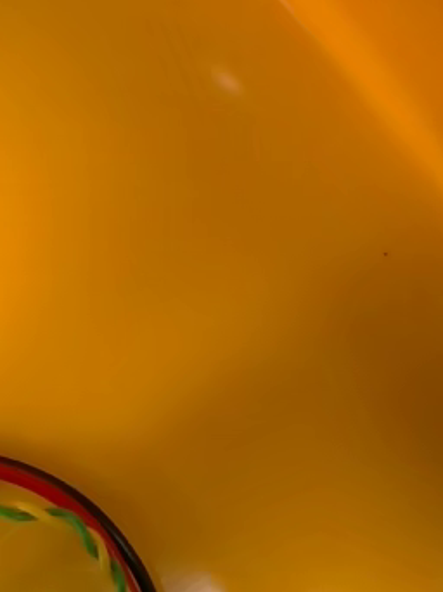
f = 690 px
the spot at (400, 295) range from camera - 8.5 centimeters
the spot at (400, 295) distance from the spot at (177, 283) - 2.7 centimeters
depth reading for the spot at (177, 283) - 8.3 centimeters
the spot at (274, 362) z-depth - 8.6 centimeters
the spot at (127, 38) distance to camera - 7.6 centimeters
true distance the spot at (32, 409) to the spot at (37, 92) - 3.8 centimeters
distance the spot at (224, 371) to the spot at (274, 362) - 0.6 centimeters
